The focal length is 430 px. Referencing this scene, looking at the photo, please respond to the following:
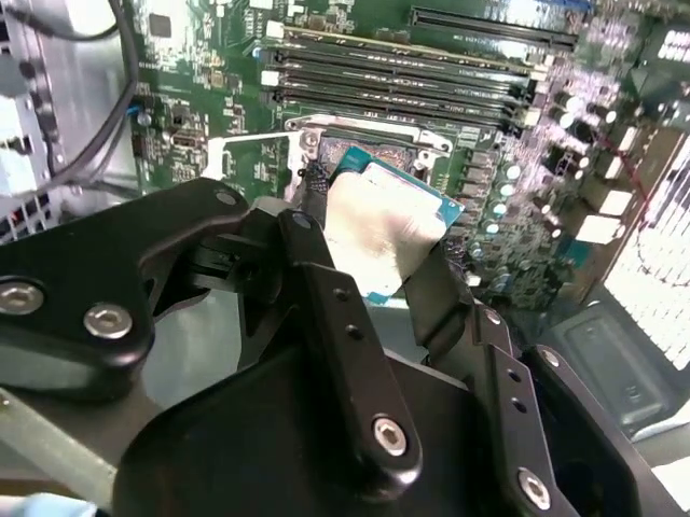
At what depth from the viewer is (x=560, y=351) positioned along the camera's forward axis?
0.886 feet

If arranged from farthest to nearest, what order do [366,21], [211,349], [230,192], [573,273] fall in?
[573,273] > [211,349] > [366,21] > [230,192]

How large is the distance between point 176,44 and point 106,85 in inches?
2.29

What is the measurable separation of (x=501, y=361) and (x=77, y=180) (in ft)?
0.976

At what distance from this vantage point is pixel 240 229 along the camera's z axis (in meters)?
0.105

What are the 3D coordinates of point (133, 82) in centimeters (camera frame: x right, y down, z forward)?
(-11.2, -9.3, 22.7)

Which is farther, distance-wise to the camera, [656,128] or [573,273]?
[573,273]

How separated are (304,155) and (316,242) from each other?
16.8 centimetres

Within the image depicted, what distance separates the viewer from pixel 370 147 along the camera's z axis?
0.260 m

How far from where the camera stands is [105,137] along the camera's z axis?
217 millimetres

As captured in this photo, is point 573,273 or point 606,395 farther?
point 573,273

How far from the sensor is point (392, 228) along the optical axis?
14.7 centimetres

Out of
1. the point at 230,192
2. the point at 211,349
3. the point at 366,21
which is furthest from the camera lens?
the point at 211,349

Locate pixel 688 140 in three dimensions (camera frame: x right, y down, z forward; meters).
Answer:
(0.186, -0.062, 0.228)

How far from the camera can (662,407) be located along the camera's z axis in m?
0.206

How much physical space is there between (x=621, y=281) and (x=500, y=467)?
0.803 feet

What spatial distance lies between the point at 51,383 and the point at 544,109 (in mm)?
271

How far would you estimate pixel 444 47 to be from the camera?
0.764 ft

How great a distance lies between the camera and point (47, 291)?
0.060 meters

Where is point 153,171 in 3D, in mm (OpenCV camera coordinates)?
(-121, -54, 271)

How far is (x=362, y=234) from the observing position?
14.8 centimetres

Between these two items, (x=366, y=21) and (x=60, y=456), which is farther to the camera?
(x=366, y=21)

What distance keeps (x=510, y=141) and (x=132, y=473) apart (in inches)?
10.44
